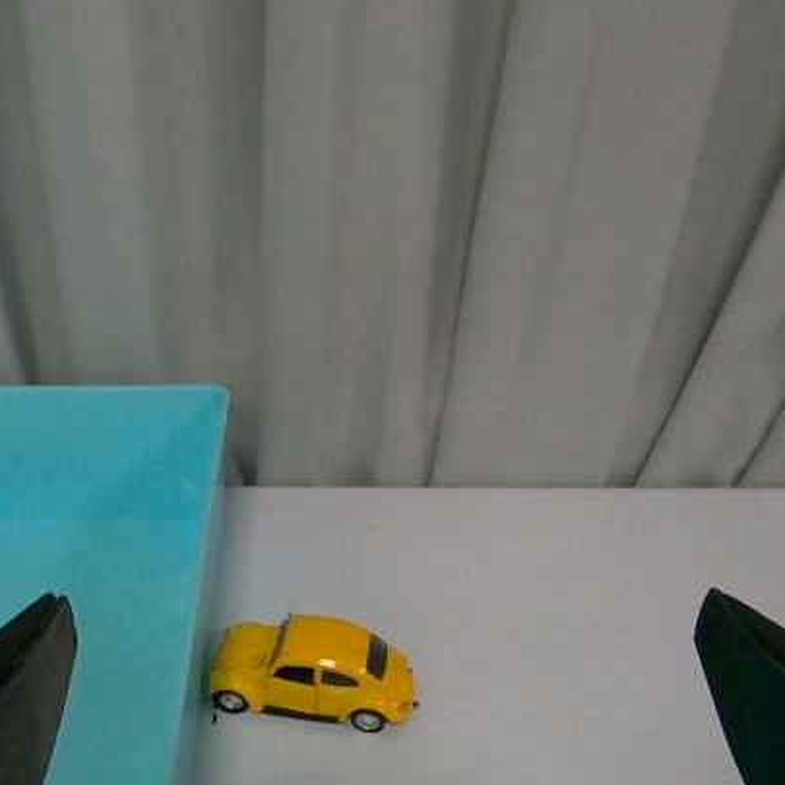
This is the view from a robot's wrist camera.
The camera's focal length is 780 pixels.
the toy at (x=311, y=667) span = 10cm
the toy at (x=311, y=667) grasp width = 5cm
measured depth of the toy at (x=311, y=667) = 38cm
